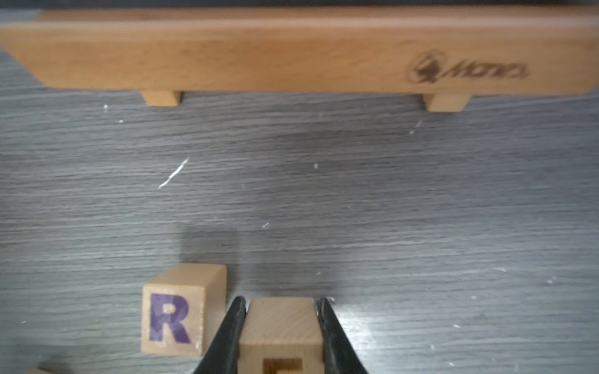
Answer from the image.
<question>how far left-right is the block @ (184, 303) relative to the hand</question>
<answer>Seen from the wrist camera, the block @ (184, 303) is offset from the fingertips by 4.8cm left.</answer>
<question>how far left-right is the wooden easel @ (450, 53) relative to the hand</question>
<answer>Seen from the wrist camera, the wooden easel @ (450, 53) is offset from the fingertips by 4.8cm right.</answer>
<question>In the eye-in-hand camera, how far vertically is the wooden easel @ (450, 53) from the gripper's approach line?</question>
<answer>On the wrist cam picture, the wooden easel @ (450, 53) is away from where the fingers aim, vertically, by 9.4cm up.</answer>
